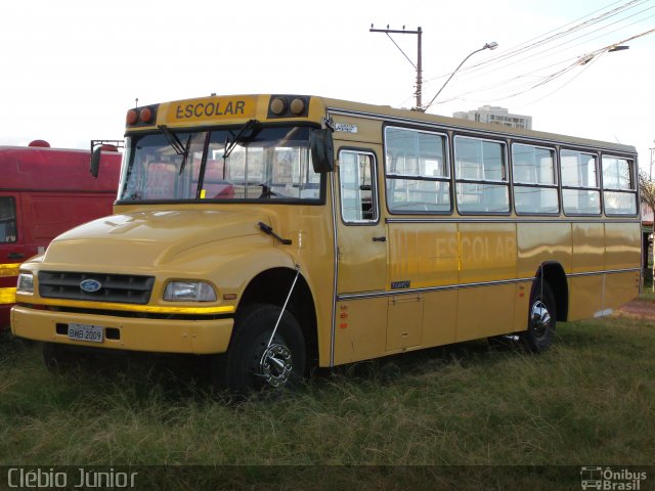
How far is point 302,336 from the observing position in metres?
7.16

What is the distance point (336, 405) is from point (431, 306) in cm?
227

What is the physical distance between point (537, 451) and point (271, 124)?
11.4 feet

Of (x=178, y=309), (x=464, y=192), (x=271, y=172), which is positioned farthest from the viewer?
(x=464, y=192)

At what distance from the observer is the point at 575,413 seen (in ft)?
21.7

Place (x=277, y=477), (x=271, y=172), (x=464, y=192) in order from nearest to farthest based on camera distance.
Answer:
(x=277, y=477), (x=271, y=172), (x=464, y=192)

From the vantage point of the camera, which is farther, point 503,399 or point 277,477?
point 503,399

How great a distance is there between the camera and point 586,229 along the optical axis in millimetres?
11586

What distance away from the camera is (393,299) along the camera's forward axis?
26.9 feet

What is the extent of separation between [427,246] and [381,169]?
1.03m

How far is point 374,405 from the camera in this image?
22.0 feet

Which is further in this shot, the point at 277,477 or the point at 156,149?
the point at 156,149

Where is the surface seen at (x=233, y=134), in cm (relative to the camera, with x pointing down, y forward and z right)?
(-96, 755, -81)

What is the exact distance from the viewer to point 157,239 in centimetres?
655

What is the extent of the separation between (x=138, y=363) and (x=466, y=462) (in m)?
2.84

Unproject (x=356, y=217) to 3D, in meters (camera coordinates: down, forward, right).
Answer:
(-0.25, 7.79, 0.26)

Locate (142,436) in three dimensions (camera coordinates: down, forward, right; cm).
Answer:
(120, 547, -116)

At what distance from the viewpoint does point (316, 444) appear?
5.66 metres

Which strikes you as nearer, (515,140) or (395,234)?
(395,234)

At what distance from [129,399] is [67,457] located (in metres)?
1.53

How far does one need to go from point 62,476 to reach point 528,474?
278 centimetres

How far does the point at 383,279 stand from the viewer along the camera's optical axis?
316 inches

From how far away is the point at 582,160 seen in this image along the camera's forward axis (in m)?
11.8
